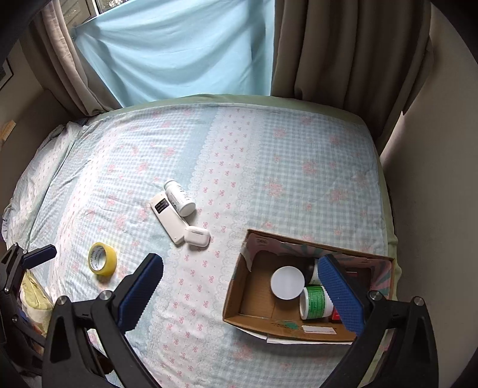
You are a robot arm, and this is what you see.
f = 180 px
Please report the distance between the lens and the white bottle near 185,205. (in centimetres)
Depth: 42.9 centimetres.
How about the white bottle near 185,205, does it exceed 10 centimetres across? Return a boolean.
false
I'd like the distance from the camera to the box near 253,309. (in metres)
Looks like 0.344 metres.
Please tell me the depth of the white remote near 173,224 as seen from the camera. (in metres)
I'd say 0.442 metres.
